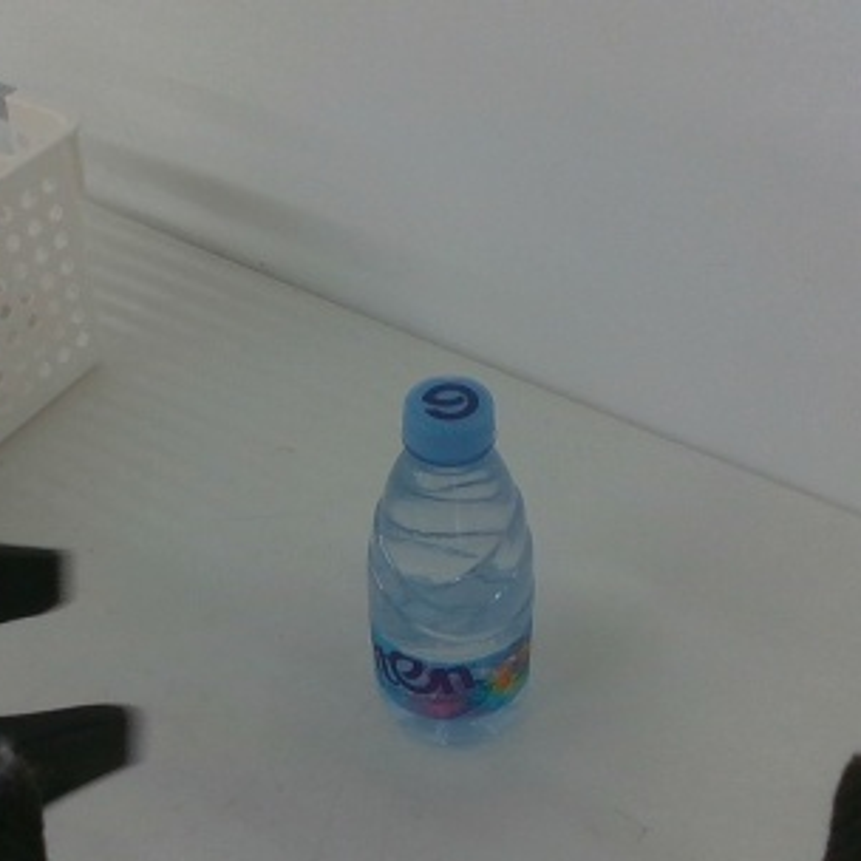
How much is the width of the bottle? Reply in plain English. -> 0.061 m, roughly.
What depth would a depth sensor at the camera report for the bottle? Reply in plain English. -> Depth: 0.458 m.
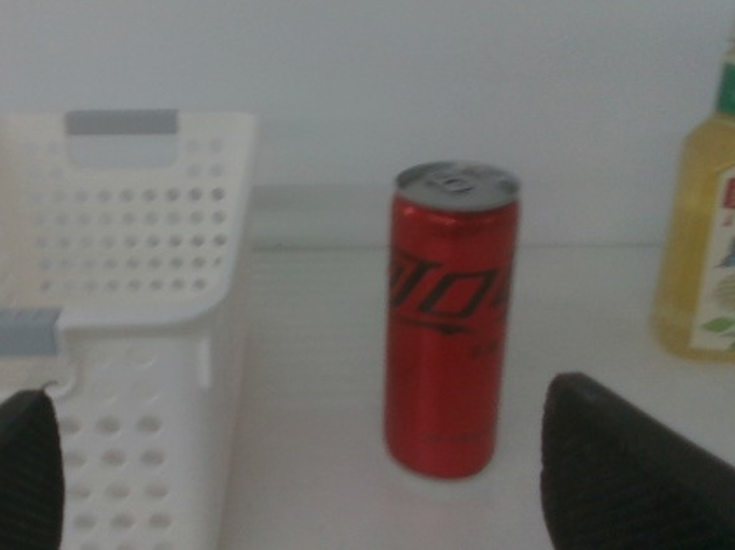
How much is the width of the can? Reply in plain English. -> 0.052 m, roughly.
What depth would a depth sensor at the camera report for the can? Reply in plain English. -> Depth: 0.341 m.
